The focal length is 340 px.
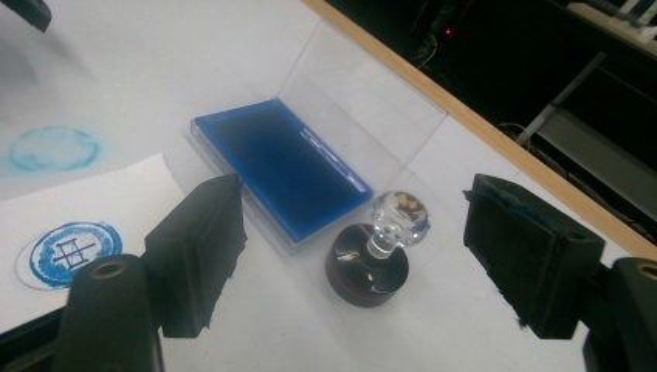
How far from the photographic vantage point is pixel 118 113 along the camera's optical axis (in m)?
0.27

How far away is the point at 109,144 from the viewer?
24.5 cm

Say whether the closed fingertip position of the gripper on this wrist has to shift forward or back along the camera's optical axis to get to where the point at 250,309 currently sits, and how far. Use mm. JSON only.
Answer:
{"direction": "forward", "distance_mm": 84}

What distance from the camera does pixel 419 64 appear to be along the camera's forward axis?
6.387 feet

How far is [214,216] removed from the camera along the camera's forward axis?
7.6cm

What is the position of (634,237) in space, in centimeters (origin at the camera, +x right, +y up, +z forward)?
(35.9, -6.1, 39.2)

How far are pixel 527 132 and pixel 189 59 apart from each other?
1.59 metres

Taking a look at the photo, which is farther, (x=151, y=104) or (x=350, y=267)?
(x=151, y=104)

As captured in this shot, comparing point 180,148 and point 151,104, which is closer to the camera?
point 180,148

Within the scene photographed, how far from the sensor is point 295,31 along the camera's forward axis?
1.518 feet

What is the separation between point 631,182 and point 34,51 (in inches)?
70.53

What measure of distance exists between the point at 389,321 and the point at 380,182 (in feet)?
0.38

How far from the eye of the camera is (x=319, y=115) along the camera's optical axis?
0.32 metres

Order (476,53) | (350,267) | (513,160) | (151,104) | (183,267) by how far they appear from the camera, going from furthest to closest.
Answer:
(476,53) > (513,160) > (151,104) > (350,267) > (183,267)

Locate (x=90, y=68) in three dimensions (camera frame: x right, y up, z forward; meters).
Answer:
(-0.207, 0.102, 0.292)

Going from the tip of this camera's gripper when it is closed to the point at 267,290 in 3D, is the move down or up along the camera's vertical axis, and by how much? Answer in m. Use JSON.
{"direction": "down", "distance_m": 0.058}

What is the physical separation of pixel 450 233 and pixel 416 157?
93 mm

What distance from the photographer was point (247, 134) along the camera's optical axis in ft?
0.90

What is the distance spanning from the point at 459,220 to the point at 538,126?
1479mm

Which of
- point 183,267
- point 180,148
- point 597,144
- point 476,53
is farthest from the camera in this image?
point 476,53

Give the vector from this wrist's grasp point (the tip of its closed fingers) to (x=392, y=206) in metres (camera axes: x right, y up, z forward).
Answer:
(0.027, -0.005, 0.071)

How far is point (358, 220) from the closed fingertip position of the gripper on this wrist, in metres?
0.16

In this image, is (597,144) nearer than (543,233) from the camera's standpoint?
No

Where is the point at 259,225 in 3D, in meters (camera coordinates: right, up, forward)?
(-0.048, -0.028, 0.238)

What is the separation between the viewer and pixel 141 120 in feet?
0.89

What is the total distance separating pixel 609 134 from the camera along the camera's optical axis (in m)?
1.32

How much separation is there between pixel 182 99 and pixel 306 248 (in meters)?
0.18
